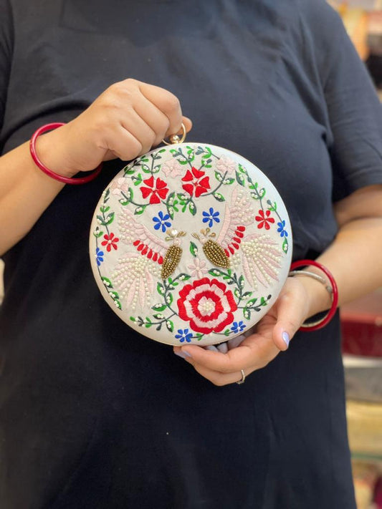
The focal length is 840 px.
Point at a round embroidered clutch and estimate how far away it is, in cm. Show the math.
Location: (190, 244)
Opposite edges: (177, 344), (203, 144)
Span in the image = sqrt((203 - 177)^2 + (344 - 144)^2) = 202 px
Real span ≈ 17.4 cm
Depth = focal length * real span / span in the image = 840 * 17.4 / 202 = 72.4 cm
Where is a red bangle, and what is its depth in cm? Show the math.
Location: (331, 291)
Opposite edges: (313, 260), (324, 326)
Span in the image = sqrt((324 - 313)^2 + (326 - 260)^2) = 67 px
Real span ≈ 6.5 cm
Depth = focal length * real span / span in the image = 840 * 6.5 / 67 = 81.5 cm
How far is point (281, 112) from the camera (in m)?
0.802
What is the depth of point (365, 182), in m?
0.831
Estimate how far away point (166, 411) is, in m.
0.774
